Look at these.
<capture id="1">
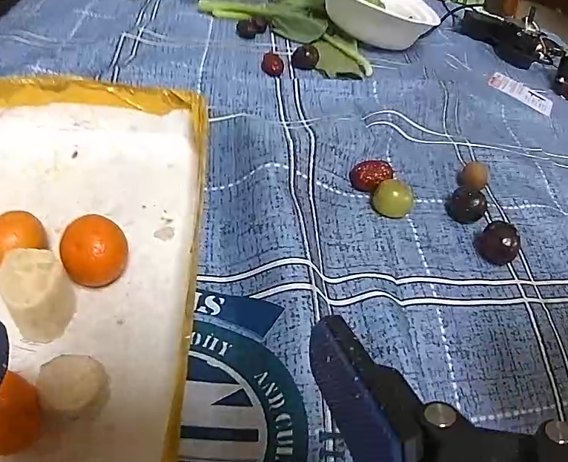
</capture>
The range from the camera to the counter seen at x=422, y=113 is 38 cm.
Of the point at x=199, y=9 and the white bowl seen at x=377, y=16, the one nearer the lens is the white bowl seen at x=377, y=16.
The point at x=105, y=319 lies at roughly 21 cm from the camera.
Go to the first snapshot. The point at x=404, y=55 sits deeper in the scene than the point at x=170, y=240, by 23 cm.
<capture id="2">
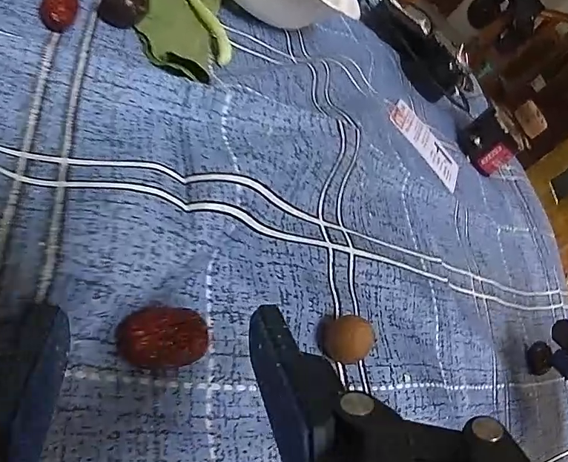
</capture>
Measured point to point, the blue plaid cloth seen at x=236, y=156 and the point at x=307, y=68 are 14 cm apart.
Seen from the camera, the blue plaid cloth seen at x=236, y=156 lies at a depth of 20 cm.
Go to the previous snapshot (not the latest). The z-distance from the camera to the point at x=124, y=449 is 17 cm.
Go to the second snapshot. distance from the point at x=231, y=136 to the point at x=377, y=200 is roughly 11 cm
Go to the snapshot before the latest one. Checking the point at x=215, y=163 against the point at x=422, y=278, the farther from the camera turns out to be the point at x=215, y=163.
